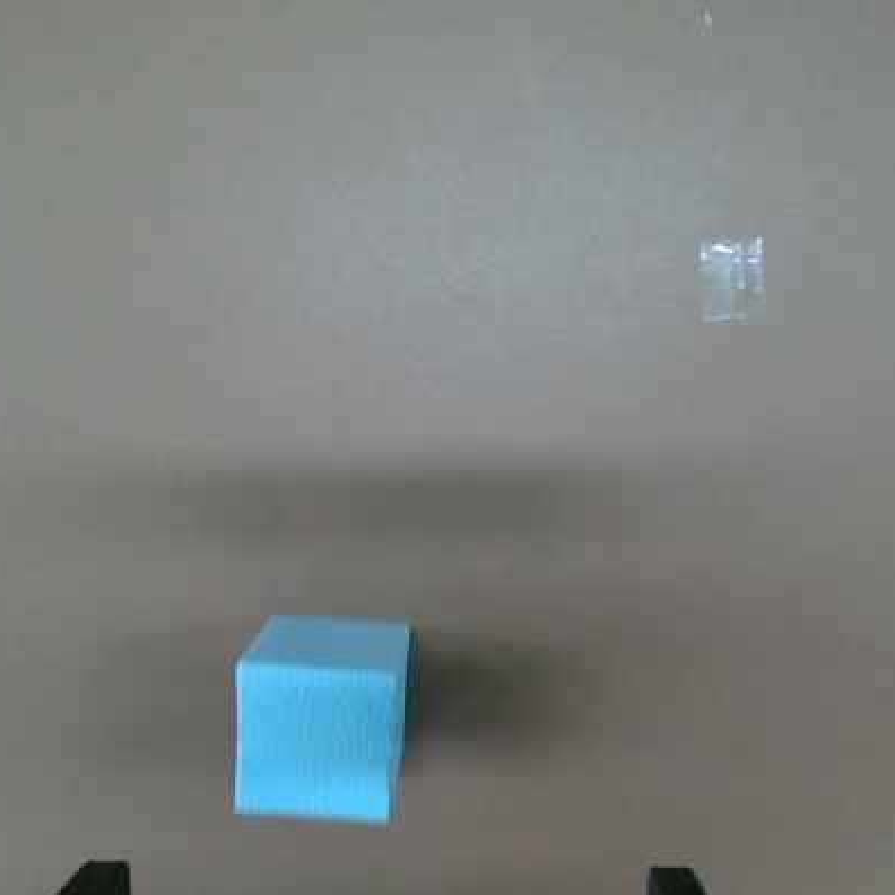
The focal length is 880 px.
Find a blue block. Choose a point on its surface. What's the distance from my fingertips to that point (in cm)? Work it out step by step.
Where the fingertips would meet: pixel (392, 883), depth ≈ 16.4 cm
Blue block: pixel (317, 679), depth ≈ 32.3 cm
Forward = object depth − fingertip depth = 32.3 − 16.4 = 15.9 cm
Right of the fingertips ≈ -3.8 cm
Down from the fingertips ≈ -1.5 cm
Straight-line distance = √(forward² + right² + down²) = √(15.9² + (-3.8)² + (-1.5)²) = 16.4 cm
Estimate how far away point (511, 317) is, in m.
0.344
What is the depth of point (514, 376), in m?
0.350
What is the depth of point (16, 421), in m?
0.359
